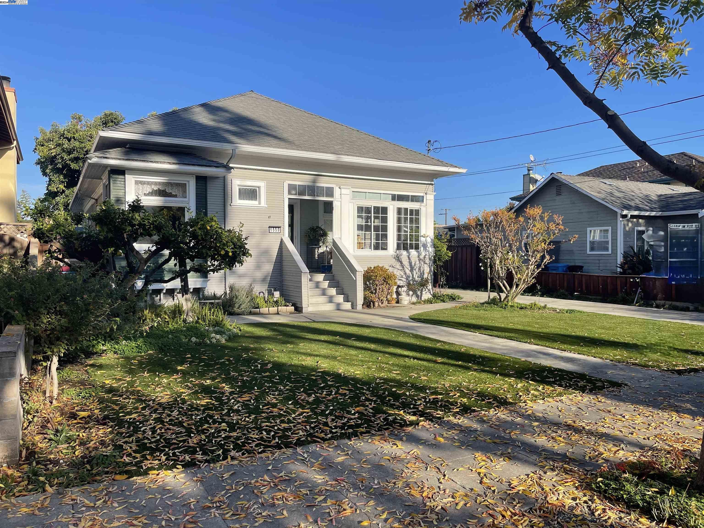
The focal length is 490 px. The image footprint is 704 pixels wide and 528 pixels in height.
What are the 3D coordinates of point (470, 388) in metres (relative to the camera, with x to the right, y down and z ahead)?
(1.46, 1.53, 6.04)

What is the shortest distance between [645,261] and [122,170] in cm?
1691

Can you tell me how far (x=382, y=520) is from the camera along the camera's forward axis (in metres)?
3.10

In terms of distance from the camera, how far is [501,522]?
10.1 ft

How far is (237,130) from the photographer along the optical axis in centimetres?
1393

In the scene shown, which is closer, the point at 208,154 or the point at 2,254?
the point at 2,254

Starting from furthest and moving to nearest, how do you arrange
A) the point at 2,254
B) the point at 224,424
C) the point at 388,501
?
the point at 2,254, the point at 224,424, the point at 388,501

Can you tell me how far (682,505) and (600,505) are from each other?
0.49 metres

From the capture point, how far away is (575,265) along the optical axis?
20969 millimetres

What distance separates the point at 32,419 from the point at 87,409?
1.71ft

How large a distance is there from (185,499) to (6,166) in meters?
17.7

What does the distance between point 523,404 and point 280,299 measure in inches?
339

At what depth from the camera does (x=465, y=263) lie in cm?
2292

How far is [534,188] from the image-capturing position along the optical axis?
26.8 meters

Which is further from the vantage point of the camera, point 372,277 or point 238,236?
point 372,277

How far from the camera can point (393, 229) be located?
1589cm

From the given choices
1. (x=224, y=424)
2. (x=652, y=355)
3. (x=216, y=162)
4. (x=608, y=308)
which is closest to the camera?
(x=224, y=424)

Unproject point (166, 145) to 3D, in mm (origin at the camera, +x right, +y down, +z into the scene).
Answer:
(-4714, -3004, 12445)

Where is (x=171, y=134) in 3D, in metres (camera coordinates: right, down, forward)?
(-4.55, -3.26, 12.33)

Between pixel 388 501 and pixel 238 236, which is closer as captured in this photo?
pixel 388 501

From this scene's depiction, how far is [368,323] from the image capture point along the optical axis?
1117cm

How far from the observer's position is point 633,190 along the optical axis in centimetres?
2291

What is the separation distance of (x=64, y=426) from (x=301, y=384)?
2537 mm
